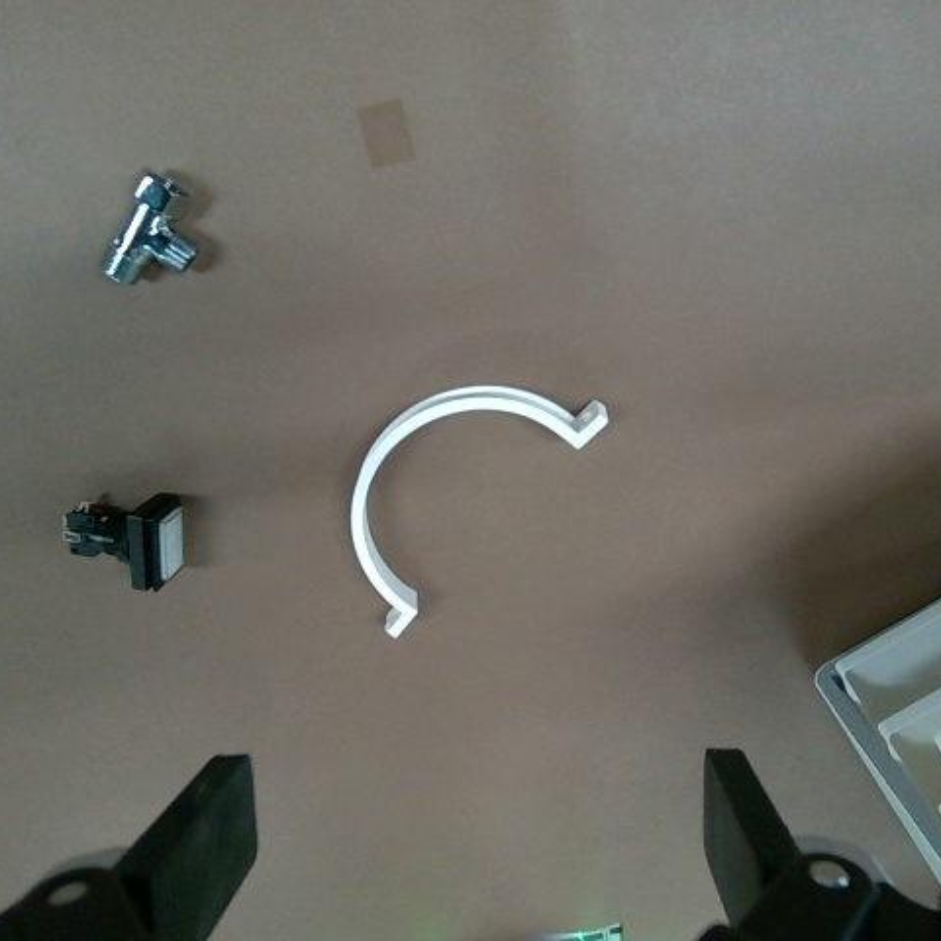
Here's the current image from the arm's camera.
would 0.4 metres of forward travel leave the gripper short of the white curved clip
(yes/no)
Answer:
No
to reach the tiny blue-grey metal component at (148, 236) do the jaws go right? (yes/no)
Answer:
No
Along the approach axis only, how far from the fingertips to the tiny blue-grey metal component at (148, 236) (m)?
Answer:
Looks like 0.233 metres.
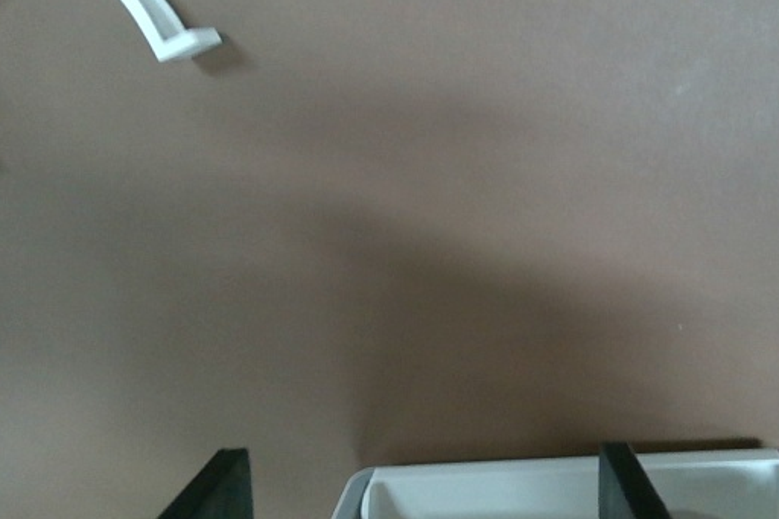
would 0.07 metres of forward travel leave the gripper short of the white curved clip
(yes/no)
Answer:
Yes
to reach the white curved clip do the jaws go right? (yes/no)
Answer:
No
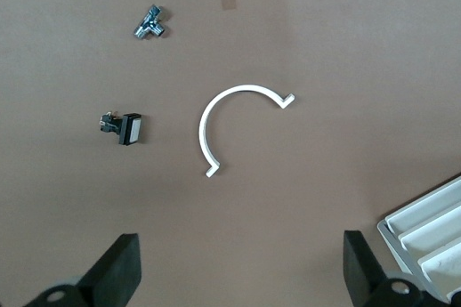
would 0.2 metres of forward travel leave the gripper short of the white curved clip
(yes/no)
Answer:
Yes
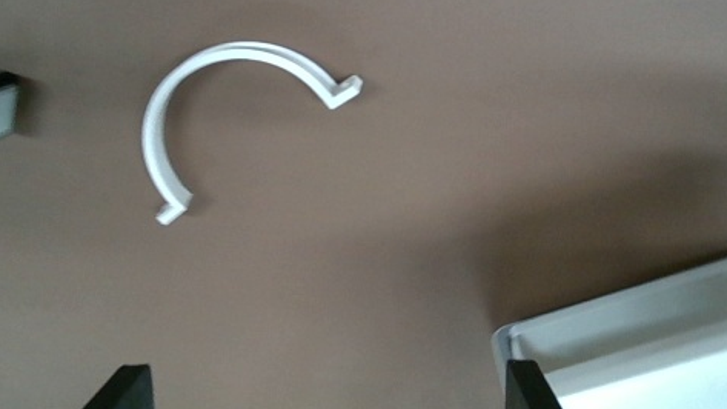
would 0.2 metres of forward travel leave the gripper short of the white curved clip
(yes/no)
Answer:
Yes
